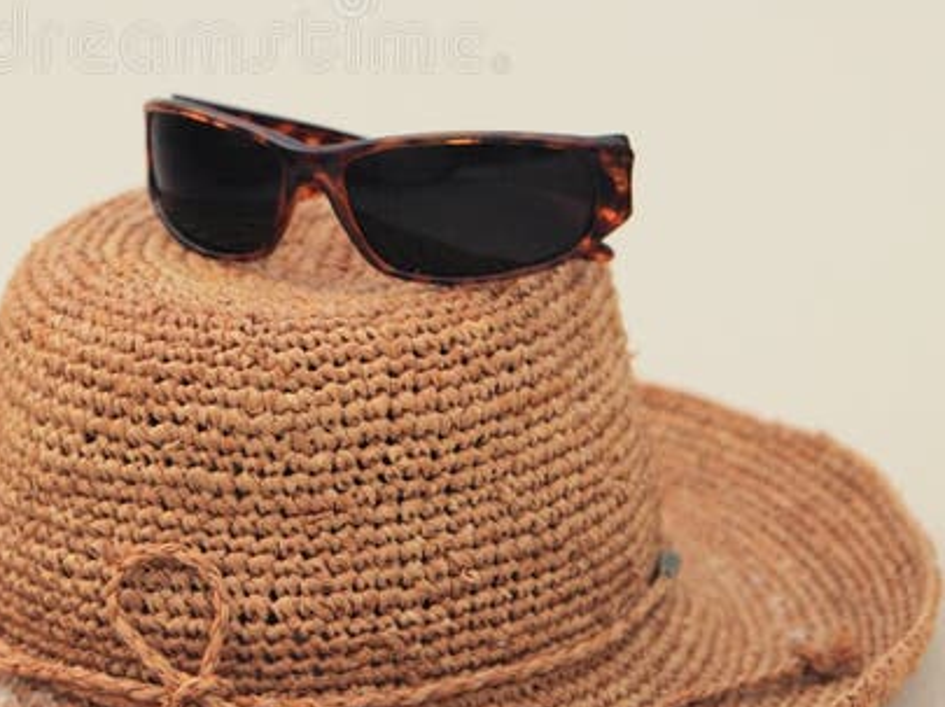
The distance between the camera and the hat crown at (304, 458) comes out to 38 inches.
